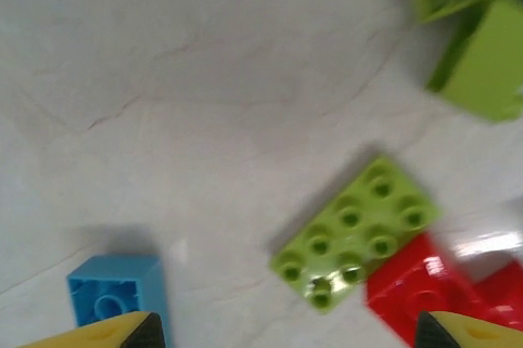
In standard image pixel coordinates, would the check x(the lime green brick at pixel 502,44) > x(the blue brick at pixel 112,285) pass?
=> yes
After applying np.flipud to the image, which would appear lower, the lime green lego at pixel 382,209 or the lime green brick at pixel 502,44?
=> the lime green brick
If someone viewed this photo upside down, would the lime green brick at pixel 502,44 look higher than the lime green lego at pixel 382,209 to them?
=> no
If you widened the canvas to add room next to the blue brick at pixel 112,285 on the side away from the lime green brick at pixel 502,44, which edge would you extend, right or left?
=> left
